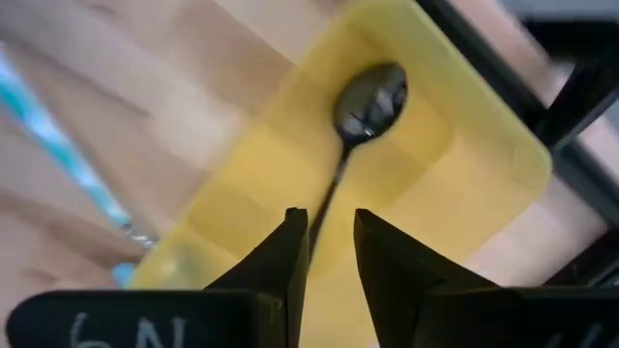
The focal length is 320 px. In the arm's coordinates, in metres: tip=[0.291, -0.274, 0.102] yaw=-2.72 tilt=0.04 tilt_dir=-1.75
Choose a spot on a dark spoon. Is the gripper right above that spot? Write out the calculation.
Dark spoon: pixel (360, 122)
Going straight down, the gripper lands at: (321, 149)
Gap right in the picture ≈ 0.021 m
Gap up in the picture ≈ 0.020 m
Picture right, in the arm's axes = (cos(yaw), sin(yaw)) = (cos(-2.72), sin(-2.72)) = (-0.912, -0.409)
Picture up, in the arm's axes = (-sin(yaw), cos(yaw)) = (0.409, -0.912)
Move = gap right · picture right + gap up · picture up = 0.021 · (-0.912, -0.409) + 0.020 · (0.409, -0.912) = (-0.011, -0.027) m
New position = tip + move = (0.291, -0.274) + (-0.011, -0.027) = (0.280, -0.301) m
Length of the move = √((-0.011)² + (-0.027)²) = 0.029 m
Lined up (within 0.02 m)? 0.029 ≥ 0.02, so no
